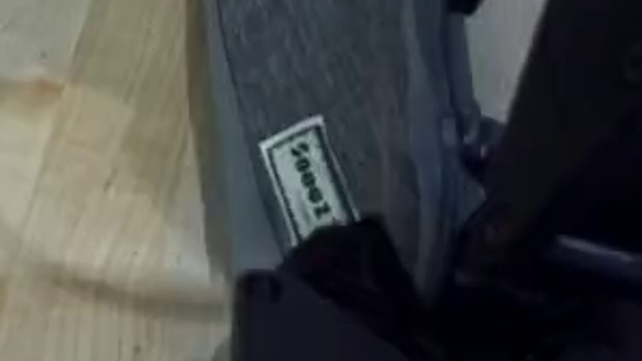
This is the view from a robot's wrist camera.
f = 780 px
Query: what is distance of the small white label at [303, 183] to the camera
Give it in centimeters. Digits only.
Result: 22
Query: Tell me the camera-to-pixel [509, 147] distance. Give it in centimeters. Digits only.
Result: 13
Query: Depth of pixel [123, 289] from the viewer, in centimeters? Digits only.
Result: 24
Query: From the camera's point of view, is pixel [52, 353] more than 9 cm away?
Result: yep
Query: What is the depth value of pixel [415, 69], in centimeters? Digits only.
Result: 18
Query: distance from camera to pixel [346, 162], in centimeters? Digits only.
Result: 22
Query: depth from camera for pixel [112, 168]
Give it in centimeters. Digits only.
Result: 25
